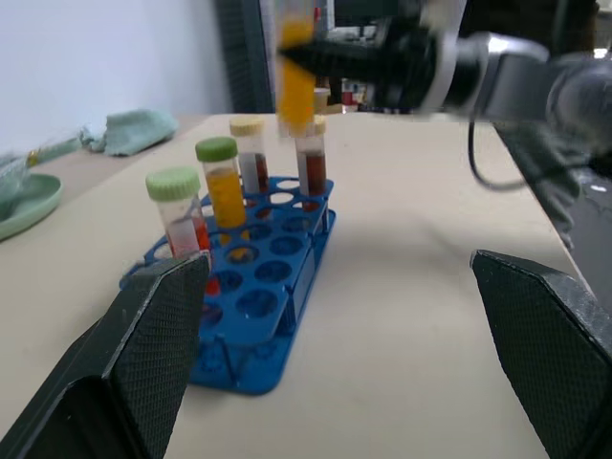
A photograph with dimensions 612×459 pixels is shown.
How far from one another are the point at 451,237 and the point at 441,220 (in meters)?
0.035

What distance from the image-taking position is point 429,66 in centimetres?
26.7

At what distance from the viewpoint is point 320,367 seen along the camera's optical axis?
251 mm

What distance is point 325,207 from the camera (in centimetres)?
36.4

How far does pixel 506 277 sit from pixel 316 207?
0.956 ft

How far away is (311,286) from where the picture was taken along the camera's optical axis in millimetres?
319

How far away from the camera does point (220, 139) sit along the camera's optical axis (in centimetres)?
31.6

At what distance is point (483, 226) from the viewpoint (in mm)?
390

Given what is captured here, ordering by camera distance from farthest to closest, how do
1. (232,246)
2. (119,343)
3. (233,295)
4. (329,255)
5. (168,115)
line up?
(168,115)
(329,255)
(232,246)
(233,295)
(119,343)

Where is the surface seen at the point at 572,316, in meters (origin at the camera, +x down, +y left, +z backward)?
(0.015, -0.047, -0.065)

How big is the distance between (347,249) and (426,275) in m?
0.080

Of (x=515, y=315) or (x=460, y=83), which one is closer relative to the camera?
(x=515, y=315)

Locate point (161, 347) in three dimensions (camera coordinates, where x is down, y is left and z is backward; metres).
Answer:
(0.022, 0.027, -0.071)

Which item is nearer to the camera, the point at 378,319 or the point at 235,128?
the point at 378,319

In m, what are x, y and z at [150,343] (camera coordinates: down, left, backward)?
(0.020, 0.028, -0.067)

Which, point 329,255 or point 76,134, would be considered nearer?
point 329,255

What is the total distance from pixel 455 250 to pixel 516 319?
11.50 inches

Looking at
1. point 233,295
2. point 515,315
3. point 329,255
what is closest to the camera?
point 515,315

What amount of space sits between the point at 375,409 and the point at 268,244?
146 millimetres

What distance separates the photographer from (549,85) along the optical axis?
0.902 ft

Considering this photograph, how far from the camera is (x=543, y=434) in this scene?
2.81 inches

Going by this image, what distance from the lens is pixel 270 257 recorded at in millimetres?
289

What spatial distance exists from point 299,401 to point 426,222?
0.809ft
